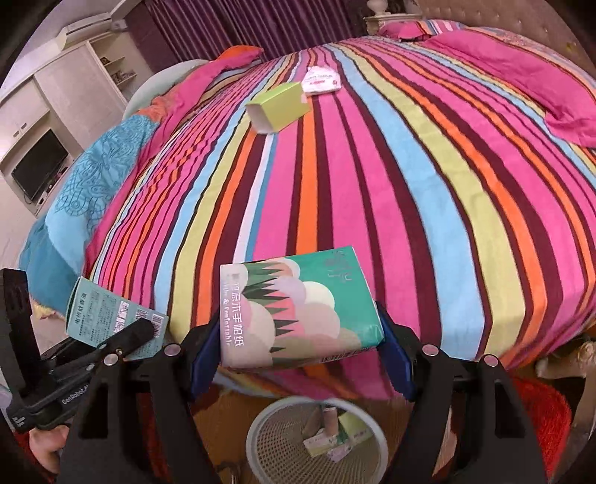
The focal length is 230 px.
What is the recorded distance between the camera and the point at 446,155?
0.177 m

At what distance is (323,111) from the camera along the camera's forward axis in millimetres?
305

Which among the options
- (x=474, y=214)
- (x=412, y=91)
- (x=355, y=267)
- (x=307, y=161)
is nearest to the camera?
(x=355, y=267)

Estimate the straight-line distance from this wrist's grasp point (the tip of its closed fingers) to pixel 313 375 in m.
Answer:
0.069

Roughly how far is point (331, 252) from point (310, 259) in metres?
0.012

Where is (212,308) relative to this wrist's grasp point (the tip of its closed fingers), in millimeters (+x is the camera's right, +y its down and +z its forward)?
(-79, 18, 52)

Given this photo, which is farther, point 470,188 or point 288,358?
point 470,188

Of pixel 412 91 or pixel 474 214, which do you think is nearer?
pixel 474 214

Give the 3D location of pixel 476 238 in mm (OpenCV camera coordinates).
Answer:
(124, -6, 128)

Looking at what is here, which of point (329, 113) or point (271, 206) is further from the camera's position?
point (329, 113)

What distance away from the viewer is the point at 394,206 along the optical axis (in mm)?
166

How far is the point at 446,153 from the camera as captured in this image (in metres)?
0.179

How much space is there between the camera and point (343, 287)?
100 mm

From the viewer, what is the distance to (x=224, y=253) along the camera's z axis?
0.668 ft

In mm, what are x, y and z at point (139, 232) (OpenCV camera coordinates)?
(-270, -23, 309)

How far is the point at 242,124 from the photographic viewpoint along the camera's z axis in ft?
1.290

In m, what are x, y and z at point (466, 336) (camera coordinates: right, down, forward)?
(0.105, 0.058, 0.111)

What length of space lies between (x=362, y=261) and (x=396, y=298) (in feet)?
0.114

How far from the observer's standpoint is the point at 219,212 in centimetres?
24.3

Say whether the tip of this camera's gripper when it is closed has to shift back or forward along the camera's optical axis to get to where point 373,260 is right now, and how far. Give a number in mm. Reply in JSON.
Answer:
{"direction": "forward", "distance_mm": 22}

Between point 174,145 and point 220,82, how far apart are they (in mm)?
509

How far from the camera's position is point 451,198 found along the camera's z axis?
0.151m

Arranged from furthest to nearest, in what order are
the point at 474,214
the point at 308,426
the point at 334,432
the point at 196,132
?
1. the point at 196,132
2. the point at 308,426
3. the point at 334,432
4. the point at 474,214

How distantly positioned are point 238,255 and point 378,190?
0.434 ft

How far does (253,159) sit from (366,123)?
0.156m

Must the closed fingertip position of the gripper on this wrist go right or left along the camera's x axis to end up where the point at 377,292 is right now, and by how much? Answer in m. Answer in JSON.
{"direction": "right", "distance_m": 0.047}

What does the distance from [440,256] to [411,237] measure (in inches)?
0.97
